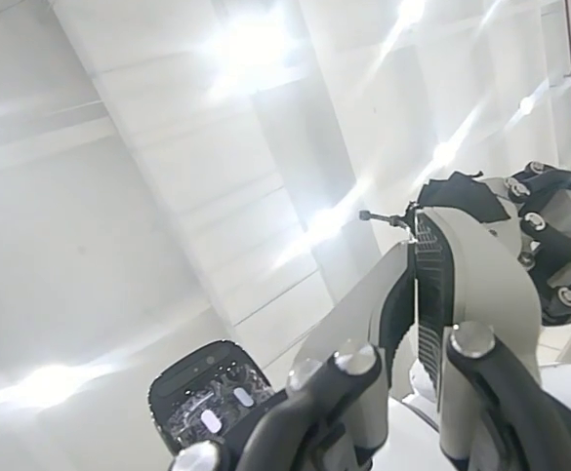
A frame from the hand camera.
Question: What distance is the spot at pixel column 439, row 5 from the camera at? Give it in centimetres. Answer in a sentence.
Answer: Seen from the camera, the spot at pixel column 439, row 5 lies at a depth of 511.6 cm.

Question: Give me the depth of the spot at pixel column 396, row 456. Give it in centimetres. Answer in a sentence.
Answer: The spot at pixel column 396, row 456 lies at roughly 44.0 cm from the camera.

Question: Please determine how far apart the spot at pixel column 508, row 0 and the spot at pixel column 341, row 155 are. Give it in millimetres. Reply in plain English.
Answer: Straight-line distance, the spot at pixel column 508, row 0 to the spot at pixel column 341, row 155: 3495 mm.

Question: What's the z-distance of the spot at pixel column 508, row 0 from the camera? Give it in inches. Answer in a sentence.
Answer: The spot at pixel column 508, row 0 sits 215.2 in from the camera.

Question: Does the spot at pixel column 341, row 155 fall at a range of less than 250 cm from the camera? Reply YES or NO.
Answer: NO

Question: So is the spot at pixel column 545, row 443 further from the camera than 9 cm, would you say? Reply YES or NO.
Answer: NO

